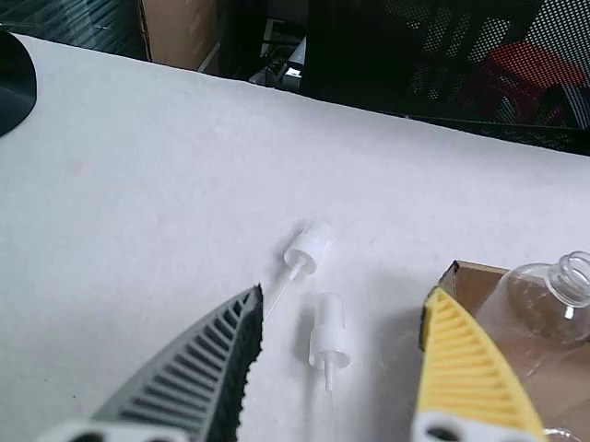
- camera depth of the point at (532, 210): 32.6cm
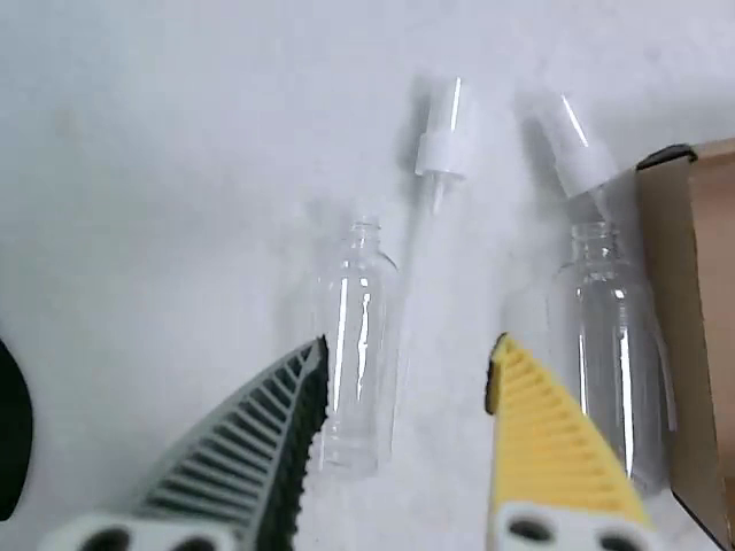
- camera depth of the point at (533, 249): 23.0cm
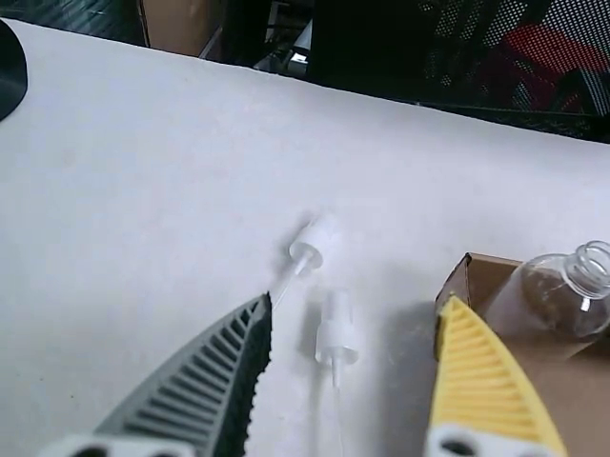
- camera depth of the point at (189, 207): 27.9cm
